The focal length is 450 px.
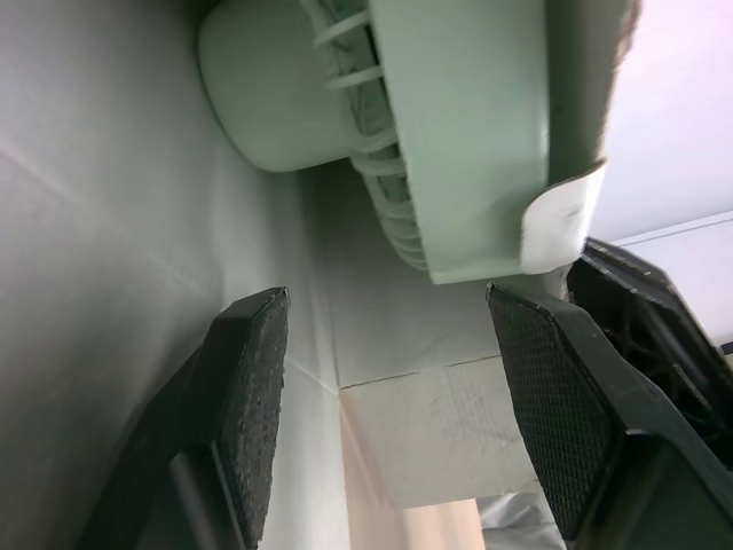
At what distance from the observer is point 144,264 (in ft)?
0.257

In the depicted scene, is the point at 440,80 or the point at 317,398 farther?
the point at 317,398

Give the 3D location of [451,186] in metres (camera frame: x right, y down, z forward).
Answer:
(0.015, -0.016, 0.080)

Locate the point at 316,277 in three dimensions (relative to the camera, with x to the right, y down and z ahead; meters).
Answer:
(-0.020, 0.001, 0.174)

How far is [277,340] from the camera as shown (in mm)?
93

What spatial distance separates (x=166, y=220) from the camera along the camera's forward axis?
86 millimetres

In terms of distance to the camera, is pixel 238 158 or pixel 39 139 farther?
pixel 238 158

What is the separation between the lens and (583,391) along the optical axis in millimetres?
62

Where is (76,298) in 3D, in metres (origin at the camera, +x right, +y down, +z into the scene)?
(-0.043, 0.004, 0.066)

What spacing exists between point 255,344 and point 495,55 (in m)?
0.058

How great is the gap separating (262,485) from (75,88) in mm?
71

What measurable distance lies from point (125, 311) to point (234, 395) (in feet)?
0.081

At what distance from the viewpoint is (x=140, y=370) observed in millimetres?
72

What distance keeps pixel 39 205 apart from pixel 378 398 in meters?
0.142

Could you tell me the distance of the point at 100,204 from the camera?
73mm

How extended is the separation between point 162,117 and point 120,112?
0.45 inches

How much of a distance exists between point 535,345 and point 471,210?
0.088ft

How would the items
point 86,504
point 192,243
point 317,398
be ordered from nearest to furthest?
point 86,504 < point 192,243 < point 317,398

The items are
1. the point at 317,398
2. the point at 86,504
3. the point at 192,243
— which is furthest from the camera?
the point at 317,398

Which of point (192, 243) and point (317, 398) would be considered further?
point (317, 398)

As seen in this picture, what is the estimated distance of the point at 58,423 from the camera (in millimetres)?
60

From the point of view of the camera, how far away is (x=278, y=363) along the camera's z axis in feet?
0.305

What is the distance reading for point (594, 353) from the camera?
2.60 inches
